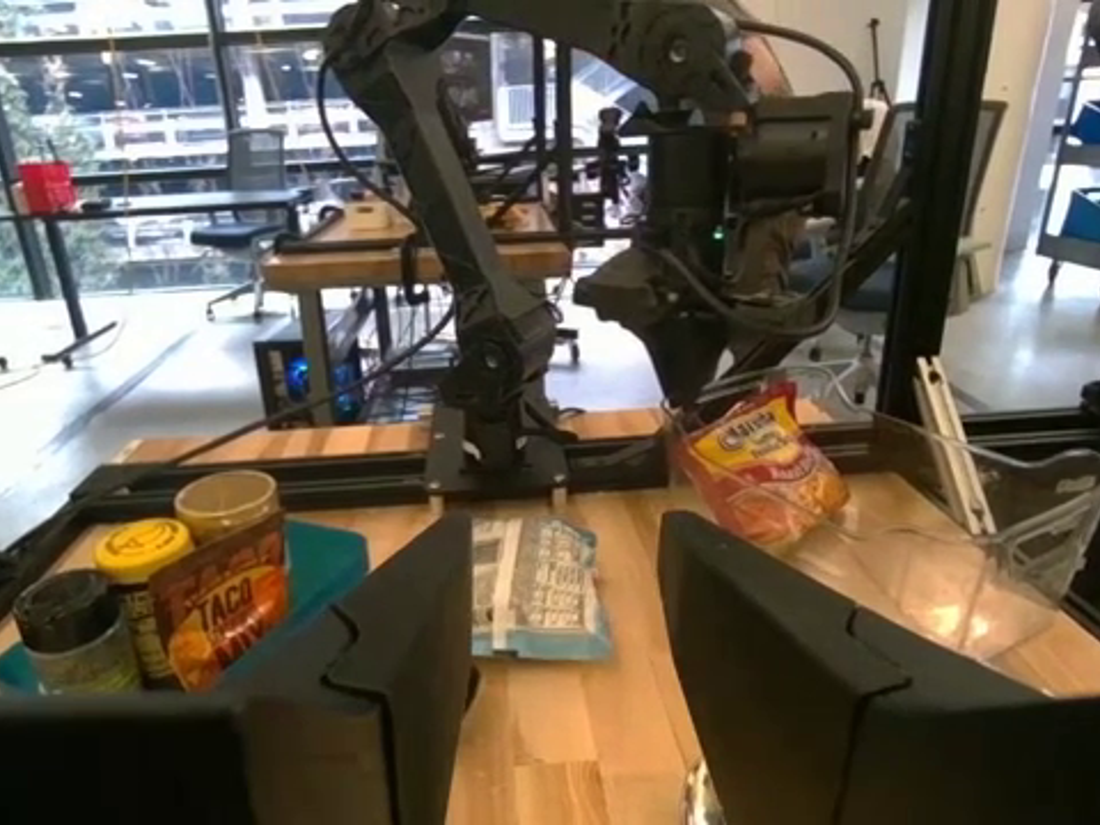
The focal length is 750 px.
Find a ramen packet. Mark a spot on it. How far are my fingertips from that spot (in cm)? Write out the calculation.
Where the fingertips would meet: at (577, 549), depth ≈ 11.0 cm
Ramen packet: at (771, 484), depth ≈ 51.7 cm
Ahead = object depth - fingertip depth = 51.7 - 11.0 = 40.7 cm
Right of the fingertips ≈ 17.3 cm
Down from the fingertips ≈ 2.6 cm
Total distance = √(ahead² + right² + down²) = √(40.7² + 17.3² + 2.6²) = 44.3 cm
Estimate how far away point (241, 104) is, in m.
4.093
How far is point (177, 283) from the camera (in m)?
4.474
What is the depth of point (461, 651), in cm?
8.9
